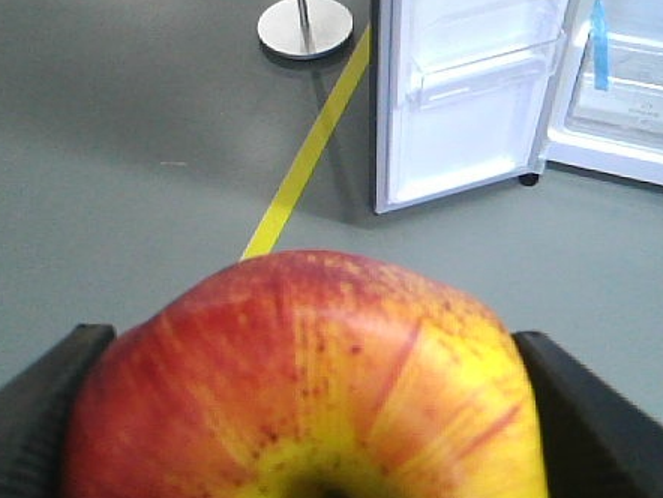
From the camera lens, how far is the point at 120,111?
1.934m

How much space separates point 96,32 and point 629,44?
4.885ft

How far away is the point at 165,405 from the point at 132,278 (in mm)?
1559

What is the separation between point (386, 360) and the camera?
9.2 cm

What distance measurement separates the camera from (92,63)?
81.43 inches

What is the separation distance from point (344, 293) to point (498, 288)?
4.850 feet

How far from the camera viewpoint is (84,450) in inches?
3.70

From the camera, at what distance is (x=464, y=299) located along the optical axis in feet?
0.357

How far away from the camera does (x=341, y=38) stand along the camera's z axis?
202.7 centimetres

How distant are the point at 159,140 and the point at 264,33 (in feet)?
1.518

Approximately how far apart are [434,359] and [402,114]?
131.0cm

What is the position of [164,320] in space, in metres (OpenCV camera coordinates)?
(-0.022, 0.010, 0.099)

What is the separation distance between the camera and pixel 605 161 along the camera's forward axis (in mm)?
1668

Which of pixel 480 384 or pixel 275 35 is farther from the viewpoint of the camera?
pixel 275 35

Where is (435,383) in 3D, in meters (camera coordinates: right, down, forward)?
(0.013, 0.016, 0.093)

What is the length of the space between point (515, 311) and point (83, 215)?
98.9 centimetres

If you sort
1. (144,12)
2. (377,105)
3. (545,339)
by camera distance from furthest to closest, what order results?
(144,12), (377,105), (545,339)

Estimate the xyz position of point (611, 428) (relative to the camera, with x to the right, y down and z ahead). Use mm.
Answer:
(32, 20, 88)

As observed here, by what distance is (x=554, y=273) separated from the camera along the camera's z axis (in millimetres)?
1549

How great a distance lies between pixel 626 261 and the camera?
5.123ft

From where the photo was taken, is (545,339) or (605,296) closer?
(545,339)

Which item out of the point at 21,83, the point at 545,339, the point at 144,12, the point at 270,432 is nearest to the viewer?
the point at 270,432
